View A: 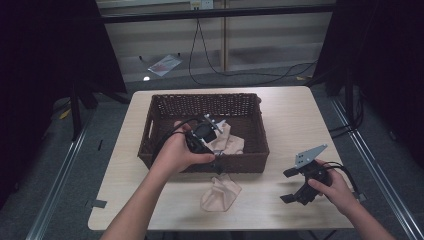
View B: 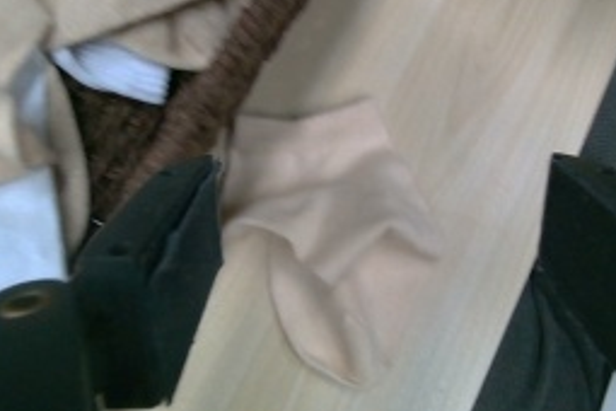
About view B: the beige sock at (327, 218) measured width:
8.1cm
